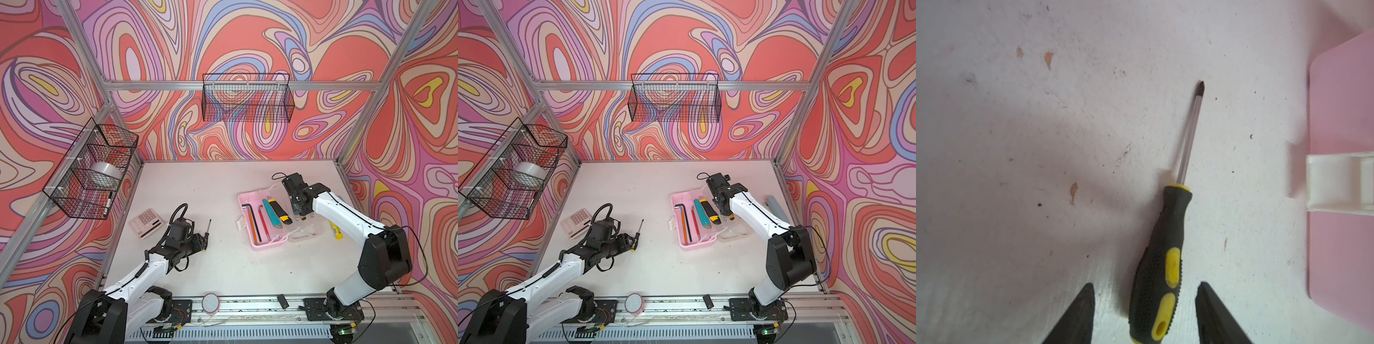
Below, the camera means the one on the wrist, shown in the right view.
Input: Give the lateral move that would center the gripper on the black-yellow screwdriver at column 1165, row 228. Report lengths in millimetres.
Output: Around 14 mm right.
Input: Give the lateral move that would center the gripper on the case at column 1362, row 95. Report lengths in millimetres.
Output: Around 192 mm right.
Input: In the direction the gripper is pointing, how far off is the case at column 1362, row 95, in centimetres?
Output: Around 12.5 cm forward.
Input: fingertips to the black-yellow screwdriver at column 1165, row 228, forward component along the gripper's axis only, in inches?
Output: Looks like 1.3 in.
